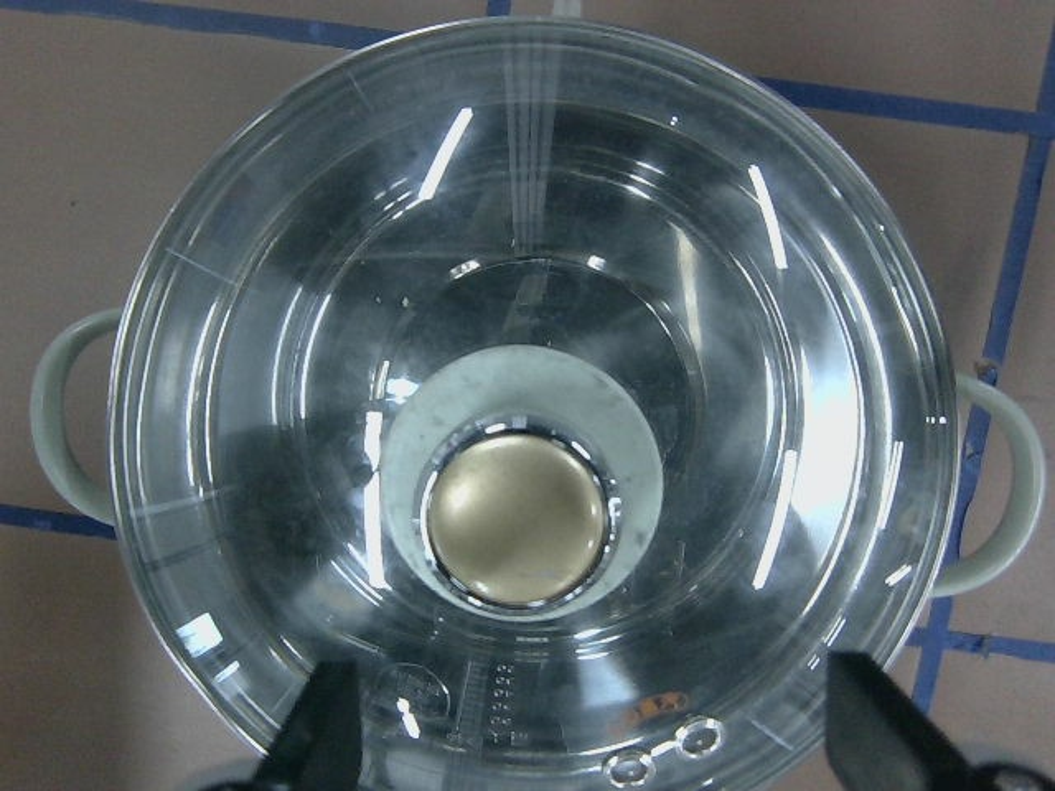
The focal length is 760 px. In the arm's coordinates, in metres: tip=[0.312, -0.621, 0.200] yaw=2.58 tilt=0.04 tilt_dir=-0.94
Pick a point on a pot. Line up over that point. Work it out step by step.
Pot: pixel (533, 386)
Going straight down, the gripper lands at: (574, 486)
Error right in the image ≈ -0.011 m
Error up in the image ≈ 0.059 m
Image right, in the arm's axes = (cos(yaw), sin(yaw)) = (cos(2.58), sin(2.58)) = (-0.846, 0.533)
Image up, in the arm's axes = (-sin(yaw), cos(yaw)) = (-0.533, -0.846)
Move = error right * image right + error up * image up = -0.011 * (-0.846, 0.533) + 0.059 * (-0.533, -0.846) = (-0.022, -0.056) m
New position = tip + move = (0.312, -0.621) + (-0.022, -0.056) = (0.290, -0.677) m
Distance to move = sqrt((-0.022)^2 + (-0.056)^2) = 0.060 m
Lined up already (within 0.02 m)? 0.060 >= 0.02, so no
